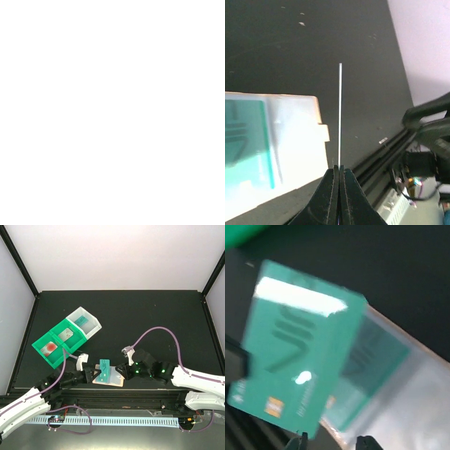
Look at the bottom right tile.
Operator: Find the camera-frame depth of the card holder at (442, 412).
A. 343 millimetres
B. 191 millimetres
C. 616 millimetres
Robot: B
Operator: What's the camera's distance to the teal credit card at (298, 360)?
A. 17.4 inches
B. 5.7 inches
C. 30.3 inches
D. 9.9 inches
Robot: B
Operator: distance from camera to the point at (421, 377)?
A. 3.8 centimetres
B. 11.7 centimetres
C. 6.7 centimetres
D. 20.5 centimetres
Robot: D
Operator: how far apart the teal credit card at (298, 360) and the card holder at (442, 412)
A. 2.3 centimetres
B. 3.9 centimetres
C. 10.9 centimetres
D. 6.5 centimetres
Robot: C
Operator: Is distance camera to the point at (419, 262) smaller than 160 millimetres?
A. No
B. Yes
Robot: A
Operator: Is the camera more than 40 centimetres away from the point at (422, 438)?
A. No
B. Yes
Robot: A
